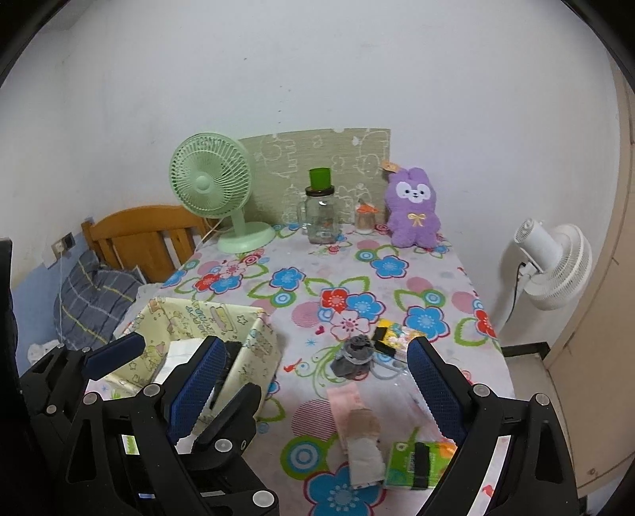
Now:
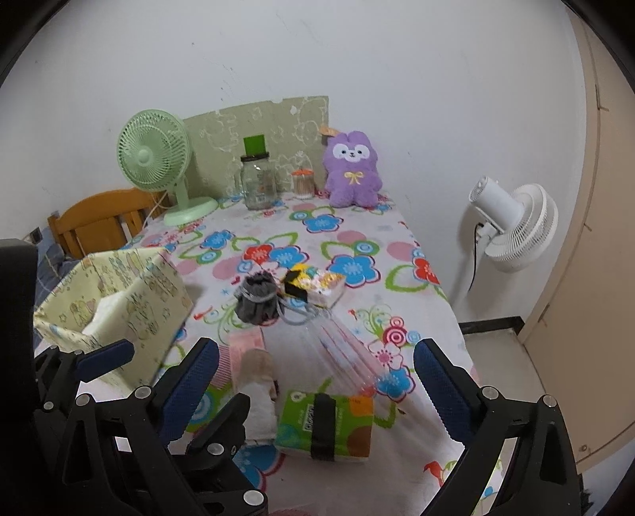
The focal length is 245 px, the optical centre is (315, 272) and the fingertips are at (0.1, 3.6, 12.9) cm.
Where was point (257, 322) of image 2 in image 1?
[351, 377]
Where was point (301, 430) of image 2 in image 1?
[406, 472]
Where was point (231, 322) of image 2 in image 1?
[324, 376]
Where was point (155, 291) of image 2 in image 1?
[258, 356]
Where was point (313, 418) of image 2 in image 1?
[414, 462]
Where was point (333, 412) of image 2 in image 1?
[428, 456]
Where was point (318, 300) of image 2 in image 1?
[405, 357]
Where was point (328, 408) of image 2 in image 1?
[424, 453]
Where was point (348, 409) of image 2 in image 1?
[438, 453]
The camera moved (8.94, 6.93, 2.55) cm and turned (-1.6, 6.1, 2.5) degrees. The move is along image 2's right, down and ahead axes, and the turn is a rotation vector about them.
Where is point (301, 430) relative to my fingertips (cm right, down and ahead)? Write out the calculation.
In image 1: (406, 472)
Lens distortion: too large to triangulate
Estimated depth: about 15.6 cm
Right of the camera: about -1.1 cm
Down from the camera: about 11.9 cm
From the fingertips = (right, down, depth) - fingertips = (-1.1, 11.9, 15.6) - (0.1, 3.6, 12.9) = (-1.2, 8.3, 2.7) cm
Would closing now pinch that exact spot? no
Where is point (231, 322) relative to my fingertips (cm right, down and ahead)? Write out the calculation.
In image 1: (324, 376)
Lens distortion: too large to triangulate
Estimated depth: about 28.7 cm
Right of the camera: about -10.4 cm
Down from the camera: about 6.2 cm
From the fingertips = (right, down, depth) - fingertips = (-10.4, 6.2, 28.7) - (0.1, 3.6, 12.9) = (-10.5, 2.6, 15.8) cm
Would closing now pinch that exact spot? no
